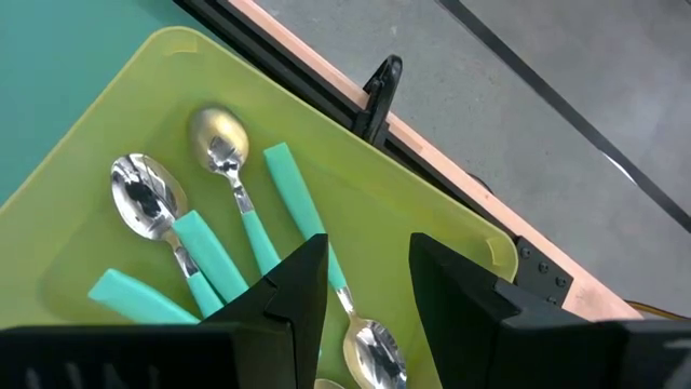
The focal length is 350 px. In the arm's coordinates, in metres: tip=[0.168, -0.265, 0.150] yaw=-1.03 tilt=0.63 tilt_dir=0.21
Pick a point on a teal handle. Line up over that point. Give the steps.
Teal handle: pixel (121, 292)
Spot straight below the gripper: (311, 267)
Error right in the image ≈ -0.111 m
Error up in the image ≈ -0.016 m
Image right, in the arm's axes = (cos(yaw), sin(yaw)) = (cos(-1.03), sin(-1.03)) = (0.515, -0.857)
Image up, in the arm's axes = (-sin(yaw), cos(yaw)) = (0.857, 0.515)
Move = error right × image right + error up × image up = -0.111 × (0.515, -0.857) + (-0.016) × (0.857, 0.515) = (-0.071, 0.087) m
Goal = tip + move = (0.168, -0.265) + (-0.071, 0.087) = (0.097, -0.178) m
Distance to move = √((-0.071)² + 0.087²) = 0.112 m
Lined up to begin with (within 0.02 m)? 0.112 ≥ 0.02, so no
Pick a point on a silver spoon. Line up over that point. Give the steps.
Silver spoon: pixel (149, 198)
Spot straight below the gripper: (311, 267)
Error right in the image ≈ -0.102 m
Error up in the image ≈ 0.038 m
Image right, in the arm's axes = (cos(yaw), sin(yaw)) = (cos(-1.03), sin(-1.03)) = (0.515, -0.857)
Image up, in the arm's axes = (-sin(yaw), cos(yaw)) = (0.857, 0.515)
Move = error right × image right + error up × image up = -0.102 × (0.515, -0.857) + 0.038 × (0.857, 0.515) = (-0.020, 0.107) m
Goal = tip + move = (0.168, -0.265) + (-0.020, 0.107) = (0.148, -0.158) m
Distance to move = √((-0.020)² + 0.107²) = 0.109 m
Lined up to begin with (within 0.02 m)? 0.109 ≥ 0.02, so no
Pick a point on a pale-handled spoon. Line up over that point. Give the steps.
Pale-handled spoon: pixel (375, 362)
Spot straight below the gripper: (311, 267)
Error right in the image ≈ 0.043 m
Error up in the image ≈ -0.062 m
Image right, in the arm's axes = (cos(yaw), sin(yaw)) = (cos(-1.03), sin(-1.03)) = (0.515, -0.857)
Image up, in the arm's axes = (-sin(yaw), cos(yaw)) = (0.857, 0.515)
Move = error right × image right + error up × image up = 0.043 × (0.515, -0.857) + (-0.062) × (0.857, 0.515) = (-0.031, -0.069) m
Goal = tip + move = (0.168, -0.265) + (-0.031, -0.069) = (0.137, -0.334) m
Distance to move = √((-0.031)² + (-0.069)²) = 0.076 m
Lined up to begin with (within 0.02 m)? 0.076 ≥ 0.02, so no
